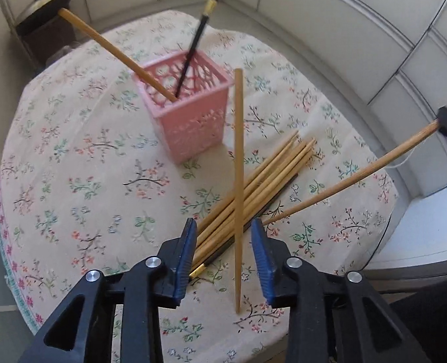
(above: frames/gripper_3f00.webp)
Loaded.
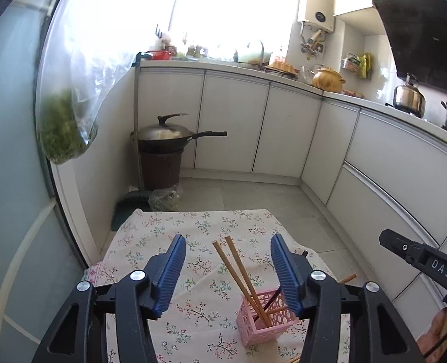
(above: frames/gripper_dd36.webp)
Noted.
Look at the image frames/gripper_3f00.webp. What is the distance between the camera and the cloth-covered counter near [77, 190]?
21.1 centimetres.

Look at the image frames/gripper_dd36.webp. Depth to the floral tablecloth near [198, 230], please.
51.7 centimetres.

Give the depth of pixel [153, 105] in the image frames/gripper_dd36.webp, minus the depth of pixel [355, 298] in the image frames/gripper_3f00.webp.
99.6 centimetres.

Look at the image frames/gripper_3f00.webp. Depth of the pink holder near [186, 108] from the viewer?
15.6 centimetres.

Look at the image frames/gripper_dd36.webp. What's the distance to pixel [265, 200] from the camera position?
123.6 centimetres.

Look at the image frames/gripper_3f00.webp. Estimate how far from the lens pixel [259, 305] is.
19.0 centimetres.

